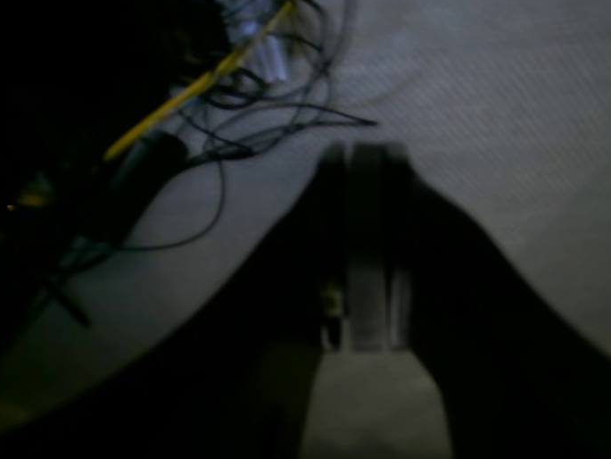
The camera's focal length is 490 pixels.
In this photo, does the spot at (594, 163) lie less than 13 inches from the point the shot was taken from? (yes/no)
no
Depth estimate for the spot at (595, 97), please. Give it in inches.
about 25.5 inches
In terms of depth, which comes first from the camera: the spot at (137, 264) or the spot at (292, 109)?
the spot at (292, 109)
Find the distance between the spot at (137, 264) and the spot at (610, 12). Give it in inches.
about 33.5 inches
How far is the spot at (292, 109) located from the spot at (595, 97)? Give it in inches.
about 17.4 inches
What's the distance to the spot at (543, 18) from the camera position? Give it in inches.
about 23.2 inches
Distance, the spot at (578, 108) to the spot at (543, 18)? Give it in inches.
about 5.9 inches
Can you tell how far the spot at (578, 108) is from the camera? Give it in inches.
about 26.0 inches
